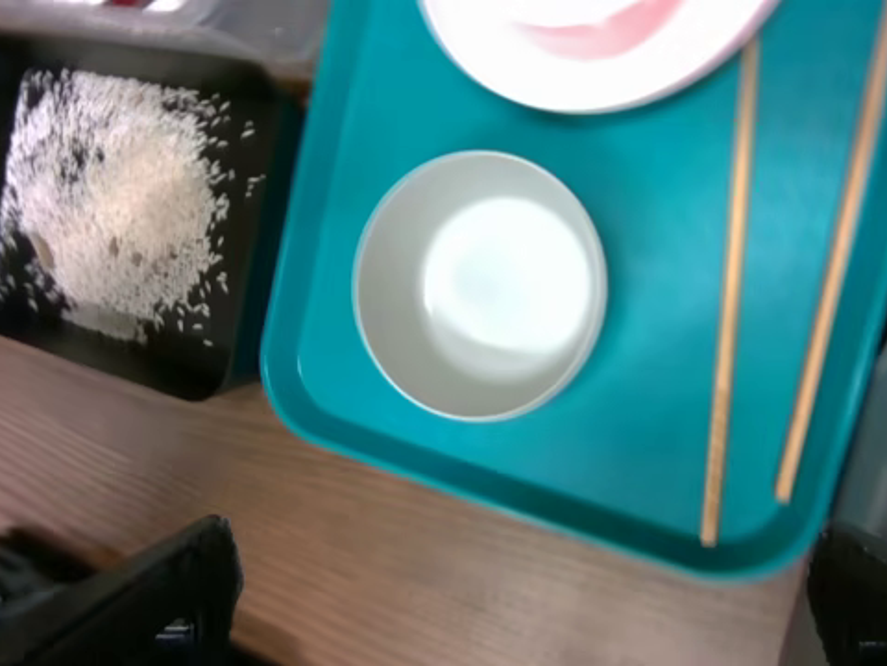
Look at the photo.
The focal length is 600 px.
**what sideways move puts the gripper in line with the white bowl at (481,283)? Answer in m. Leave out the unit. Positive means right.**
-0.022

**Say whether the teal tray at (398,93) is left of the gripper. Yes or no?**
yes

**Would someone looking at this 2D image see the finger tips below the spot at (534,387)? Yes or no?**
yes

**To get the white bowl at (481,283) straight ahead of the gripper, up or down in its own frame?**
down

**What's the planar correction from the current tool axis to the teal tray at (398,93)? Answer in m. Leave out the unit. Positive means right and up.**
-0.070, 0.053

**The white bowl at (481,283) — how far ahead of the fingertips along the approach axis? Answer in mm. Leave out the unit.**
224

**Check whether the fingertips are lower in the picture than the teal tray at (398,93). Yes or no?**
yes

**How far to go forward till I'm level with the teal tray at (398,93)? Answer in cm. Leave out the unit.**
28.5

